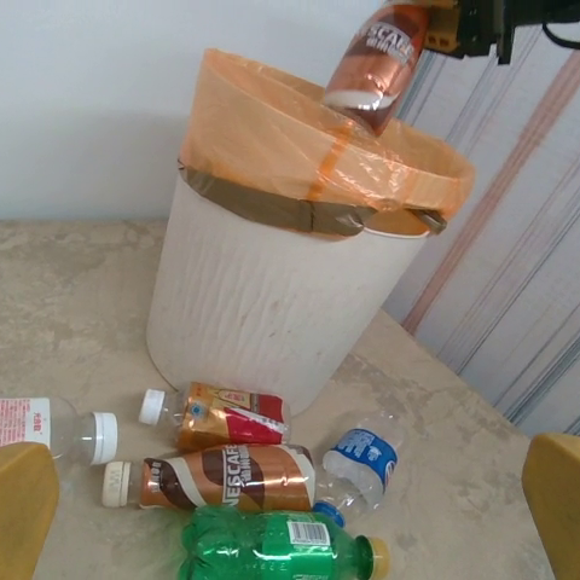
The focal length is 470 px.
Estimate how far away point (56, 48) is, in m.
0.553
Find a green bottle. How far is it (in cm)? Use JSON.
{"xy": [228, 543], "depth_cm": 31.6}
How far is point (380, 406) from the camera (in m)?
0.591
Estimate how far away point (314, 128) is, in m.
0.322
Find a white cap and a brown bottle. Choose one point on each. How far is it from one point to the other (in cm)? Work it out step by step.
White cap: at (154, 398), depth ≈ 41.3 cm
Brown bottle: at (376, 69), depth ≈ 34.7 cm
Gap across the image ≈ 31.6 cm
Depth gap = 41.3 − 34.7 = 6.6 cm
Total distance = √(gap across the image² + depth gap²) = √(31.6² + 6.6²) = 32.3 cm
